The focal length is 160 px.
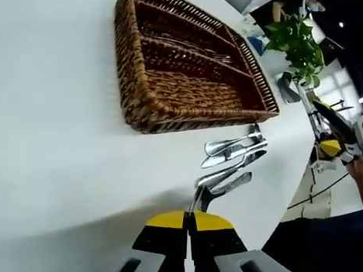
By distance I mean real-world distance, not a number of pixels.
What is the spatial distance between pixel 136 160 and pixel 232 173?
5.84 inches

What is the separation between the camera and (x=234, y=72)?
0.258m

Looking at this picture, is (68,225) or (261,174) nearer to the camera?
(68,225)

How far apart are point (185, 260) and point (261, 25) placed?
5.666 ft

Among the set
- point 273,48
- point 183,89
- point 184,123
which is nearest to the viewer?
point 184,123

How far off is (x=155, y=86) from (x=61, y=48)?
0.412ft

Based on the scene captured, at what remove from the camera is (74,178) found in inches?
4.22

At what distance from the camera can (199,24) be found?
31.3 centimetres

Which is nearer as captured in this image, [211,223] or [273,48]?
[211,223]

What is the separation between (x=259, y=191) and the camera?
0.267 meters

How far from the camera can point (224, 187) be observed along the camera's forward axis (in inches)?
7.95

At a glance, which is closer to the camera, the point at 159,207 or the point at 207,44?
the point at 159,207

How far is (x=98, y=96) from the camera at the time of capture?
14.2cm

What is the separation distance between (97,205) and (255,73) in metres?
0.429

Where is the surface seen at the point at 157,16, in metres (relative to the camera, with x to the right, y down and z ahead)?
(-0.038, -0.172, 0.190)

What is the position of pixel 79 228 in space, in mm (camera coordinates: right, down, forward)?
(-81, 73, 95)

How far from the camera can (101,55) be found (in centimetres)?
15.6

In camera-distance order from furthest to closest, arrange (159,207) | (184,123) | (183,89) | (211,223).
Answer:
(183,89) > (184,123) > (159,207) > (211,223)

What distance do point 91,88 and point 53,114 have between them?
0.154 feet

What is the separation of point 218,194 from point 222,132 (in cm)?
9.7

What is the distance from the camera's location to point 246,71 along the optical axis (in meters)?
0.299

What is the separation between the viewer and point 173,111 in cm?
12.7

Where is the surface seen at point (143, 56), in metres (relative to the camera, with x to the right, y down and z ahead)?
(-0.043, -0.088, 0.164)
